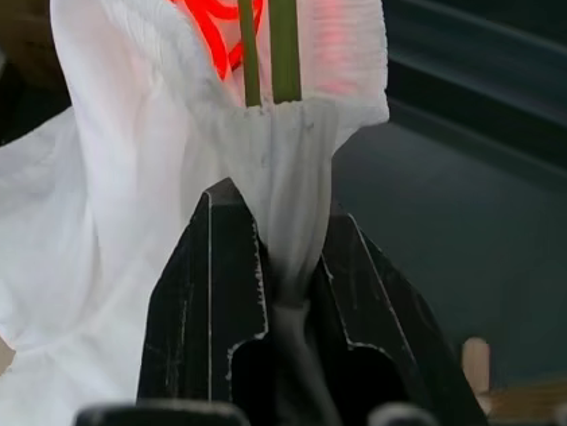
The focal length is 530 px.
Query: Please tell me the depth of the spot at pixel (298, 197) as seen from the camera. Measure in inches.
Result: 2.7 inches
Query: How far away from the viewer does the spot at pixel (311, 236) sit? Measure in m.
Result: 0.071 meters
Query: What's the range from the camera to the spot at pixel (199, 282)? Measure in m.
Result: 0.066 meters
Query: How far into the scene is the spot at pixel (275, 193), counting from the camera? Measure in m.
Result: 0.070 meters
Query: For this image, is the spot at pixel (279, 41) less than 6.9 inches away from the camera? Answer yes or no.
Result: yes
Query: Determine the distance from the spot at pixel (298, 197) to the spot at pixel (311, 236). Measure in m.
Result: 0.005 meters
